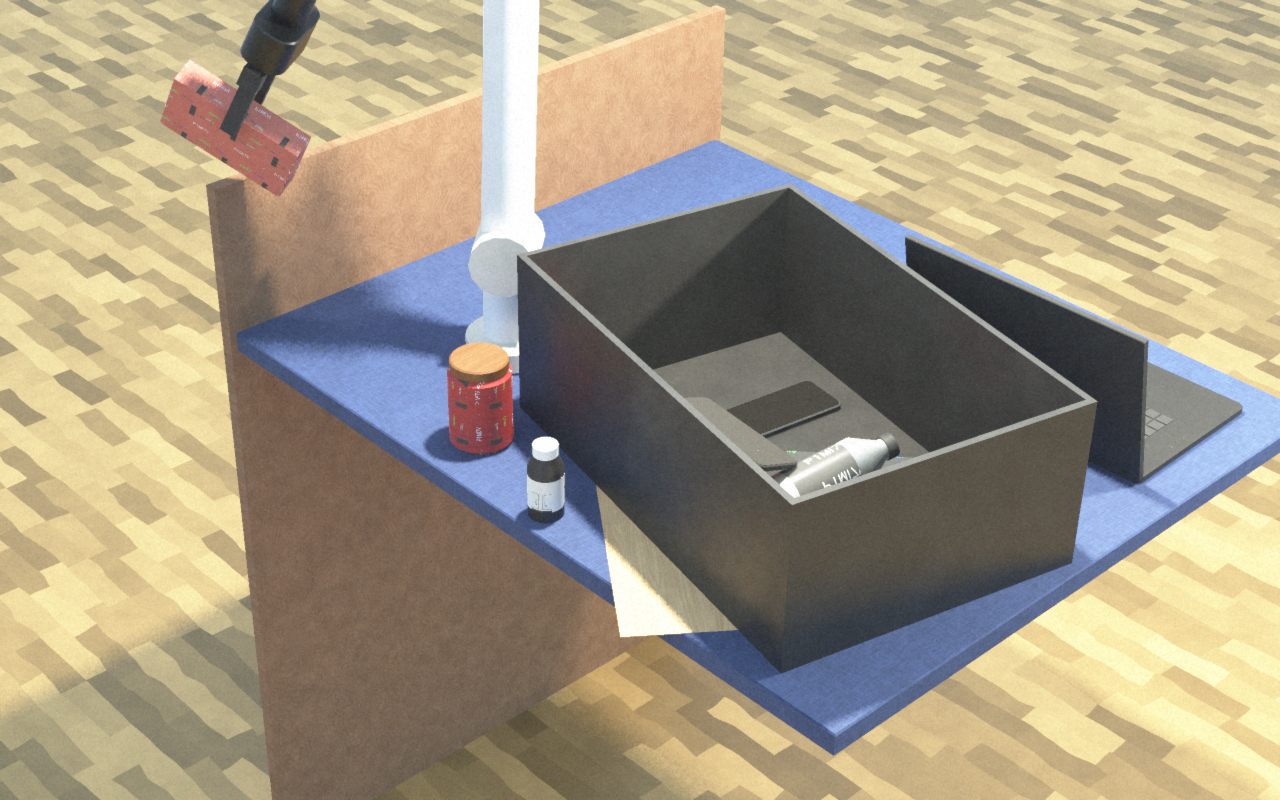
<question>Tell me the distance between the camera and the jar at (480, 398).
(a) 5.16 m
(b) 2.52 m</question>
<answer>(b) 2.52 m</answer>
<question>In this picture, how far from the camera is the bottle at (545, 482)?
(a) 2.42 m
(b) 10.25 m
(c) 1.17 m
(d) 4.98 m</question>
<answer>(a) 2.42 m</answer>
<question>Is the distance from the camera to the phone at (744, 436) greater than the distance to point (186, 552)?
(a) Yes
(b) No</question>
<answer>(b) No</answer>
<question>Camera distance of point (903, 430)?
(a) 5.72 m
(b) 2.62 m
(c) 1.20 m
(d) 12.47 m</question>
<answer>(b) 2.62 m</answer>
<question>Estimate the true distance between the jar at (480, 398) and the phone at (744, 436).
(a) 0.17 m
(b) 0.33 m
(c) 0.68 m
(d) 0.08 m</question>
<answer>(b) 0.33 m</answer>
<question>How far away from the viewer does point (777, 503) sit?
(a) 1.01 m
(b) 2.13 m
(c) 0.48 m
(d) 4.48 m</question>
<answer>(b) 2.13 m</answer>
